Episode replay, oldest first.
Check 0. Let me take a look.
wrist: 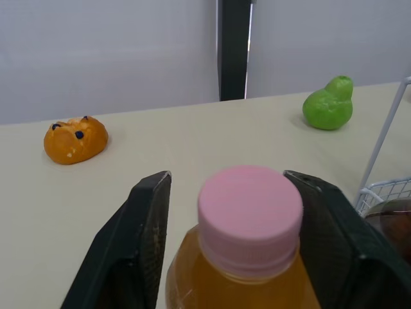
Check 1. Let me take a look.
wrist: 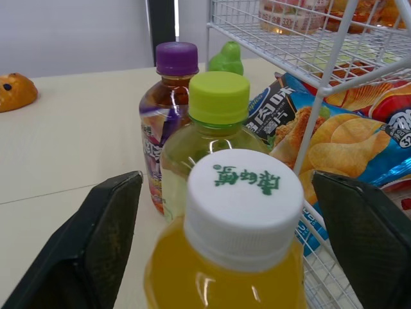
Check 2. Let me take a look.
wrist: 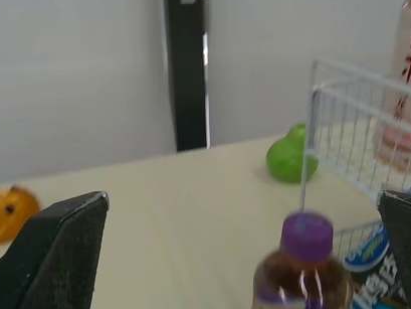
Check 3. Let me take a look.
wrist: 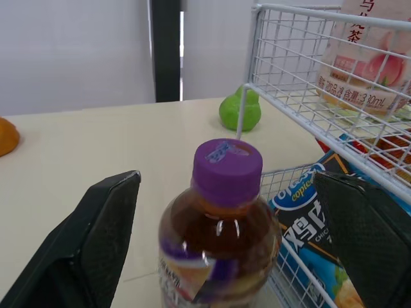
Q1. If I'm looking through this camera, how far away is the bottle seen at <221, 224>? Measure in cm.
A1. 10.8

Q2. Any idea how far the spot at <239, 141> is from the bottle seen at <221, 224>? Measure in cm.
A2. 3.9

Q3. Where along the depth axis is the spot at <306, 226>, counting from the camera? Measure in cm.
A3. 18.9

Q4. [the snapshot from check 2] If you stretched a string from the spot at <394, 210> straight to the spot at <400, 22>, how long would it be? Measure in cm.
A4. 21.3

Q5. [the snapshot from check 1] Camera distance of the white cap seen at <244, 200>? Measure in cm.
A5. 6.4

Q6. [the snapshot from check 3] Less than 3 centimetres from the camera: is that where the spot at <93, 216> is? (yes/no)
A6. No.

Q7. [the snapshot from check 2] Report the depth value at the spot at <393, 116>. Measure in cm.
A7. 28.0

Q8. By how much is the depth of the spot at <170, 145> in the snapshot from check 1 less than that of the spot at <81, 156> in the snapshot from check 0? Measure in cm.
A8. 20.6

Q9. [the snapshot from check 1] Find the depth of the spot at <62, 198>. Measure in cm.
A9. 26.6

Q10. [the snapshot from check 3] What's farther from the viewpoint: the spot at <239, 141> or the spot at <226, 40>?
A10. spot at <226, 40>

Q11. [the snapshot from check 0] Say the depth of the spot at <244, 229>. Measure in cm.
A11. 6.3

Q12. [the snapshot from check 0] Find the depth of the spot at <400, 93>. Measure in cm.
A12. 15.2

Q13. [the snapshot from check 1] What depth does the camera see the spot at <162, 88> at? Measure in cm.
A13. 18.7

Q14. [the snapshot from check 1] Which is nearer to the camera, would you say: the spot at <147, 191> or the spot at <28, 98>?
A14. spot at <147, 191>

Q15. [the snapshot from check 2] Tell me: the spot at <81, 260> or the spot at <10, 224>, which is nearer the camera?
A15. spot at <81, 260>

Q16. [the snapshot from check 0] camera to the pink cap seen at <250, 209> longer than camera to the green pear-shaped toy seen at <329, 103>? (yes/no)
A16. No.

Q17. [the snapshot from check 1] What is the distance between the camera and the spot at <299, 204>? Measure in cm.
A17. 6.5

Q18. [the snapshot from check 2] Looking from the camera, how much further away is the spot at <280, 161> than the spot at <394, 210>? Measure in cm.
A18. 47.0

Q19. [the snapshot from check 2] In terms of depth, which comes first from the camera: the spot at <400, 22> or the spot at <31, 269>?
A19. spot at <31, 269>

